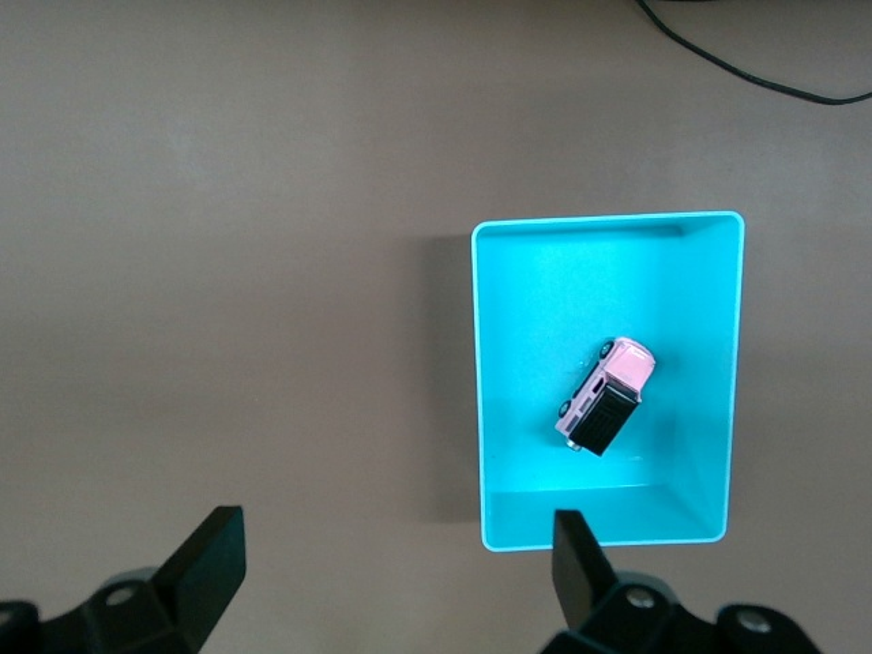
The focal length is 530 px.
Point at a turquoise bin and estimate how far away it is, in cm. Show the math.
Pixel: (562, 285)
Edge pixels: (477, 385), (735, 377)
Apparent size = sqrt((735 - 477)^2 + (385 - 377)^2) = 258 px
Physical size ≈ 25.6 cm
Depth = focal length * physical size / apparent size = 530 * 25.6 / 258 = 52.6 cm
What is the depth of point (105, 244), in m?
0.569
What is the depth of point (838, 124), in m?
0.546
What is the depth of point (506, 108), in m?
0.544
